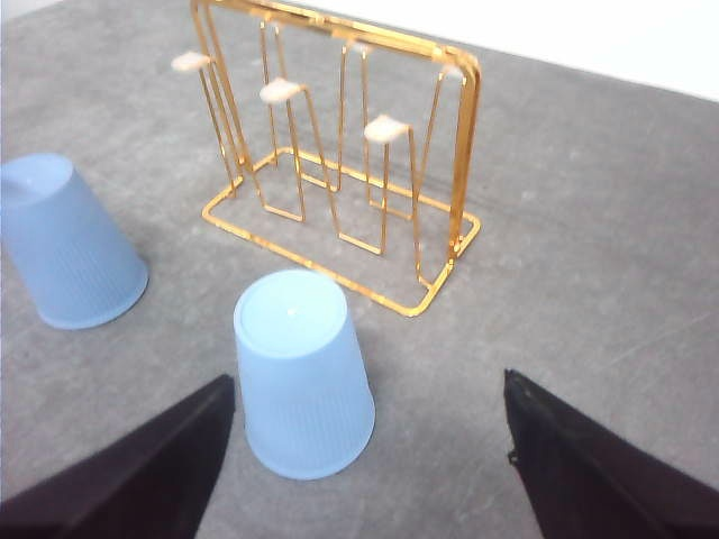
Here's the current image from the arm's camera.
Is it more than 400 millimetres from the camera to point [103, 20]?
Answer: Yep
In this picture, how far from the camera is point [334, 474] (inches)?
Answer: Looks like 12.0 inches.
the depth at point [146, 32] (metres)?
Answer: 0.742 metres or so.
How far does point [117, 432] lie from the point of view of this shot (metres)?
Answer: 0.324 metres.
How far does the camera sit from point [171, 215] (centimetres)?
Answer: About 46.8 centimetres from the camera.
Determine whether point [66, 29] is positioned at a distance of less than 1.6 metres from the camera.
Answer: Yep
